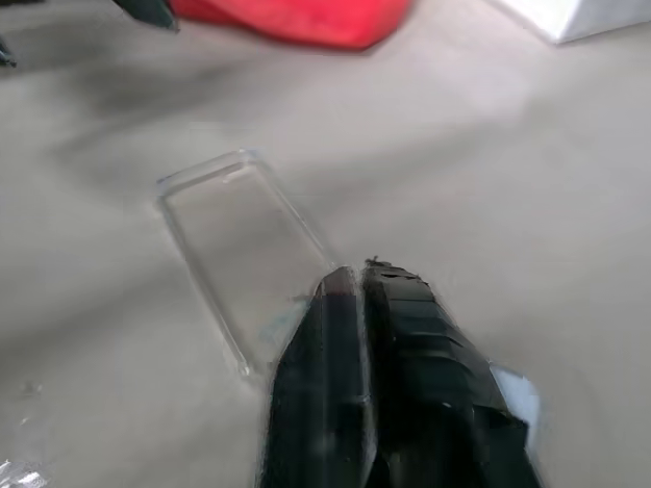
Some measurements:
| pixel [143, 402] distance from lens (inches) | 6.0 |
| distance from camera to pixel [600, 17] (inches) | 12.3 |
| which farther pixel [124, 227] or pixel [458, 59] | pixel [458, 59] |
| pixel [124, 227] → pixel [458, 59] length (inches) | 10.0 |
| depth of pixel [279, 168] (inches) | 8.9 |
| farthest of pixel [331, 76] and pixel [160, 178] | pixel [331, 76] |
